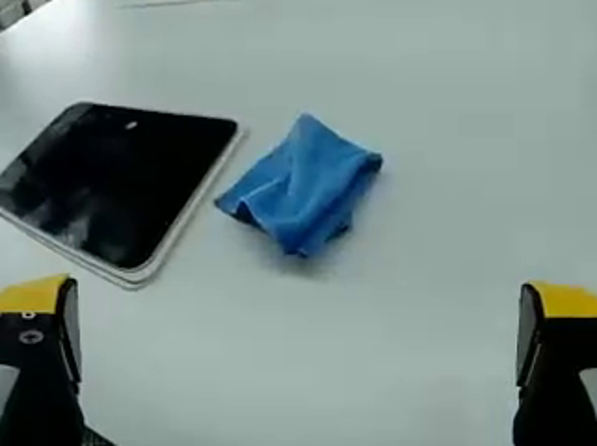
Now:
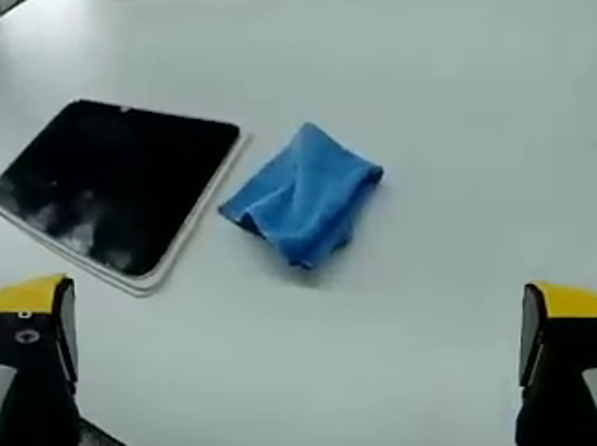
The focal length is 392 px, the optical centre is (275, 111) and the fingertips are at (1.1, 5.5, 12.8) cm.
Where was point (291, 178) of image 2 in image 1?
[287, 169]
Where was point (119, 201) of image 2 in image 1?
[116, 198]
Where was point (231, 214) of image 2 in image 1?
[227, 206]
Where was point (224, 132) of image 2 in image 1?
[222, 128]
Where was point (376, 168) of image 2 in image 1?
[374, 156]
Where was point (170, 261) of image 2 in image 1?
[163, 253]
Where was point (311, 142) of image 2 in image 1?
[308, 131]
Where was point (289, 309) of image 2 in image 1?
[284, 302]
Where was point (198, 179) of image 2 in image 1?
[194, 173]
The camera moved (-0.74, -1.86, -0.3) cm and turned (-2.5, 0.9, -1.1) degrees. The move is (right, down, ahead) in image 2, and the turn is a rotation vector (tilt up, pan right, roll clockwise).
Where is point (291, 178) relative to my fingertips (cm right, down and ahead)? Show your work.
Match in image 1: (287, 169)
Lens distortion: small
With the camera's turn undone = (287, 169) rotated by (2.5, -0.9, 1.1) degrees = (280, 152)
Parallax in y = 152 - 178 = -26 px
Pixels from centre = 152 - 111 = 41 px
Depth = (focal length * move down - pixels from centre * move ahead) / parallax = (392 * (-1.86) - 41 * (-0.3)) / (-26) = (-729.12 - (-12.3)) / (-26) = -716.82 / (-26) = 27.6 cm
Right of the camera = (x - centre x) * depth / focal length = (291 - 275) * 27.6 / 392 = 1.1 cm
Down from the camera = (y - centre y) * depth / focal length = (178 - 111) * 27.6 / 392 = 4.7 cm
Offset = (right, down, depth) - fingertips = (1.1, 4.7, 27.6) - (1.1, 5.5, 12.8) = (0.0, -0.8, 14.8) cm
Between the fingers? no
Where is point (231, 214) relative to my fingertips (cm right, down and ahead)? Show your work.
Match in image 1: (227, 206)
Lens distortion: small
With the camera's turn undone = (227, 206) rotated by (2.5, -0.9, 1.1) degrees = (220, 187)
Parallax in y = 187 - 214 = -27 px
Pixels from centre = 187 - 111 = 76 px
Depth = (focal length * move down - pixels from centre * move ahead) / parallax = (392 * (-1.86) - 76 * (-0.3)) / (-27) = (-729.12 - (-22.8)) / (-27) = -706.32 / (-27) = 26.2 cm
Right of the camera ≈ -3.0 cm
Down from the camera ≈ 7.1 cm
Offset = (right, down, depth) - fingertips = (-3.0, 7.1, 26.2) - (1.1, 5.5, 12.8) = (-4.1, 1.6, 13.4) cm
Between the fingers? no
